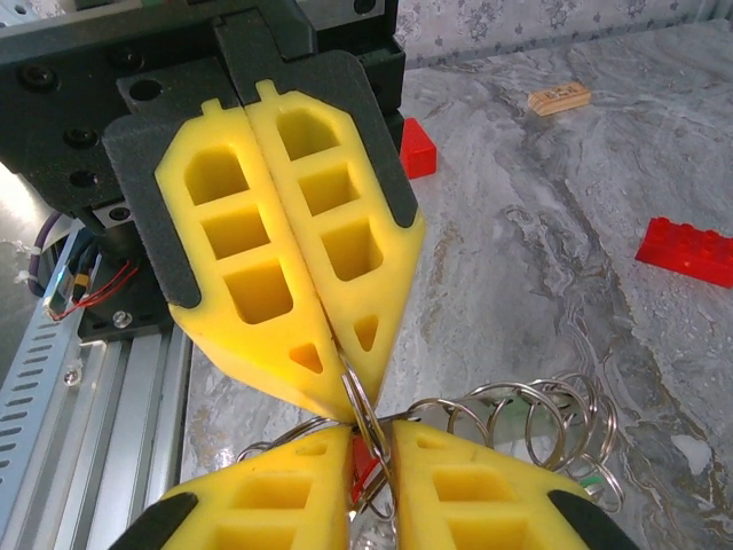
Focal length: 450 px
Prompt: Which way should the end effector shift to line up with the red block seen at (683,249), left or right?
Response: right

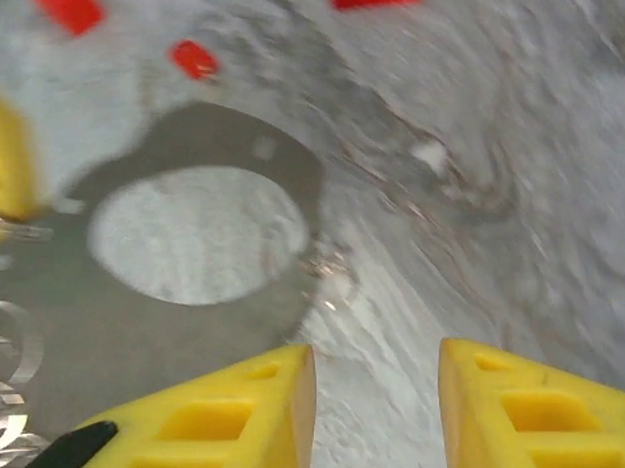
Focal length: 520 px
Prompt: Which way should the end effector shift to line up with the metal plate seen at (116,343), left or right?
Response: left

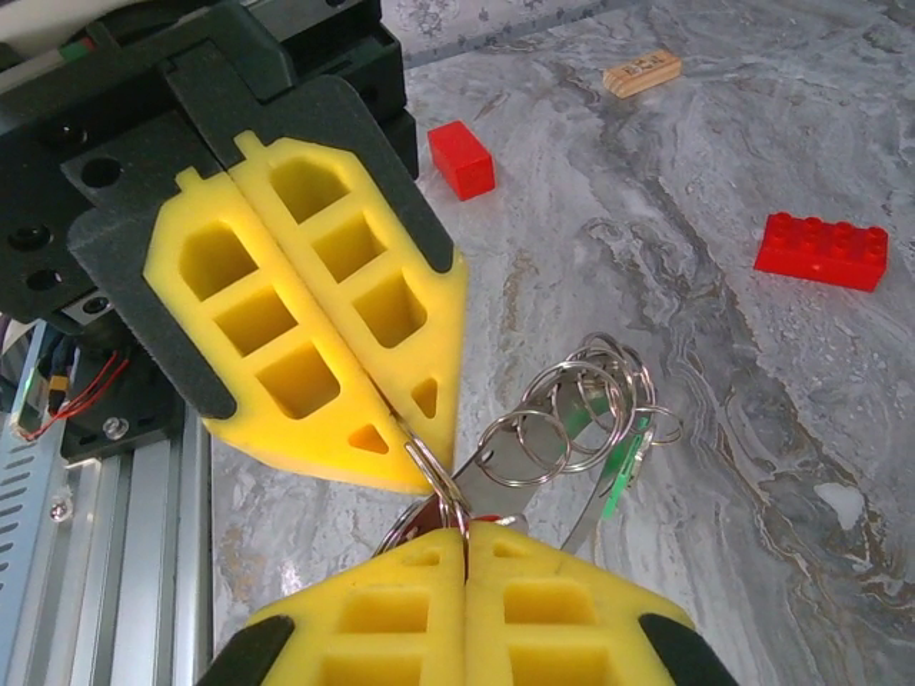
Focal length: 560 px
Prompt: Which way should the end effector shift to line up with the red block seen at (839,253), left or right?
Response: right

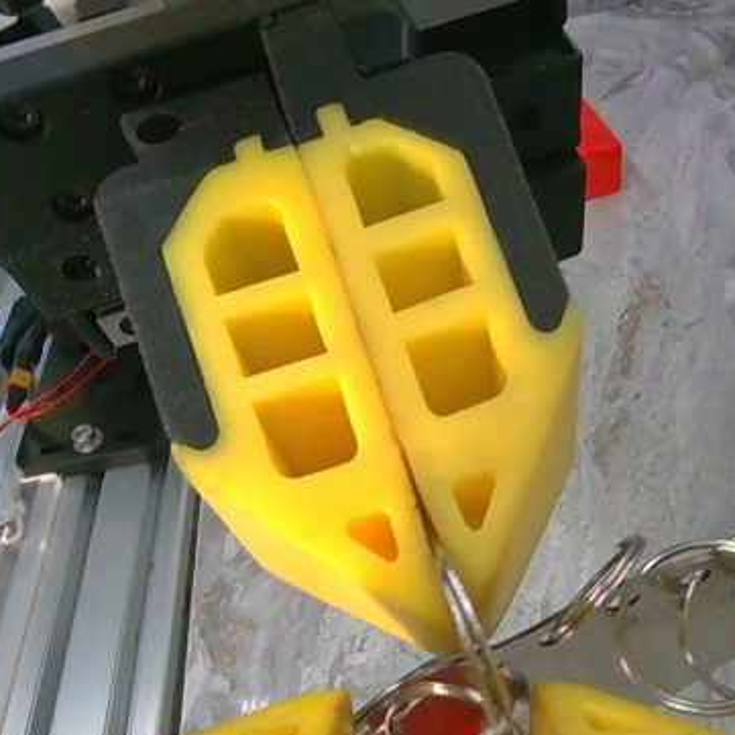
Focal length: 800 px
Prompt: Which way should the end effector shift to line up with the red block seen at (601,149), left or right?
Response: right

